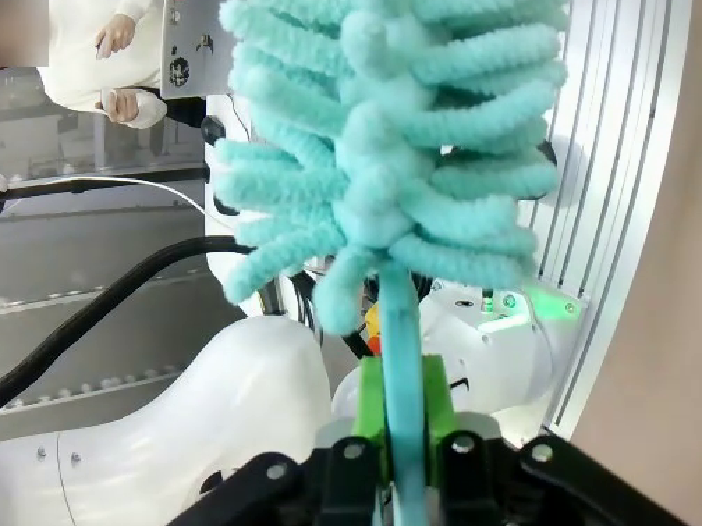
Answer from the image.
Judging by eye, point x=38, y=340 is 2.07 m from the camera.
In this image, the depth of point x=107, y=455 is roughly 0.35 m.
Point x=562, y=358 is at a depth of 0.55 m.
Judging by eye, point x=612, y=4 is 0.43 m from the camera.
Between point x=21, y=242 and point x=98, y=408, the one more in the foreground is point x=21, y=242.
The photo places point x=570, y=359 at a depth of 0.55 m.
